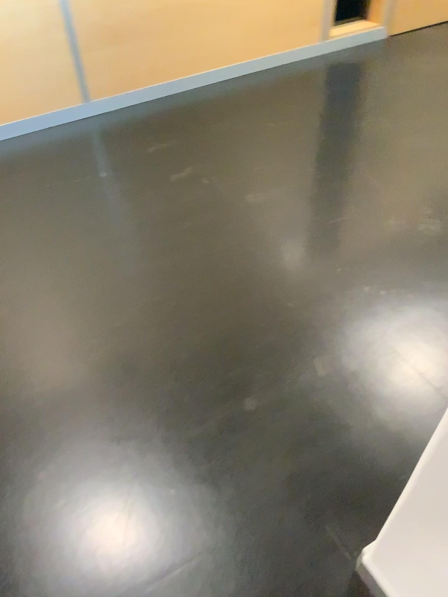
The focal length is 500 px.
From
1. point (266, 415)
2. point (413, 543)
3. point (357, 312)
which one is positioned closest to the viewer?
point (413, 543)

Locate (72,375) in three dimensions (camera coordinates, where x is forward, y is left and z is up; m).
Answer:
(1.56, 0.48, -0.26)

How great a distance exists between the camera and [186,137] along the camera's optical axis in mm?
2641

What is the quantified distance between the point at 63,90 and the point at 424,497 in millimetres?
2623

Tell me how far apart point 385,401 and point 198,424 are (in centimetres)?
55

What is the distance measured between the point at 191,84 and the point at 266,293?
5.88 ft

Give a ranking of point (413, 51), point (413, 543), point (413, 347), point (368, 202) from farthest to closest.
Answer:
point (413, 51)
point (368, 202)
point (413, 347)
point (413, 543)

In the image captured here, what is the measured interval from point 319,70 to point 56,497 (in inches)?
117

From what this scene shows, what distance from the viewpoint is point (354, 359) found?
1.57 metres

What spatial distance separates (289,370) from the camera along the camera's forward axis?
1.55 meters

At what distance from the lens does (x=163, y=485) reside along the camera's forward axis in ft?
4.29

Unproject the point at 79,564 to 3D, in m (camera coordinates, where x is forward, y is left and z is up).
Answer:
(1.18, 0.34, -0.65)

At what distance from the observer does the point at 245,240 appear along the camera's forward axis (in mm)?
2012

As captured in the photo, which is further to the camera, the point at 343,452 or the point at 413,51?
the point at 413,51

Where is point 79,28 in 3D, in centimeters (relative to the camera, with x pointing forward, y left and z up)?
(253, 73, 135)

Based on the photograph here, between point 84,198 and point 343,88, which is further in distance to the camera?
point 343,88

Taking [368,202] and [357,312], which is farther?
[368,202]

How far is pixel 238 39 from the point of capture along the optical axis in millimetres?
3045

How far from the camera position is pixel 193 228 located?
208 centimetres

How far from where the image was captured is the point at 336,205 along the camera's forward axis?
2.16 m

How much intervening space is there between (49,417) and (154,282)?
24.4 inches

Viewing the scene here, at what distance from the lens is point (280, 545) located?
1.19 meters

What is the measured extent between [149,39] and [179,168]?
0.88 meters
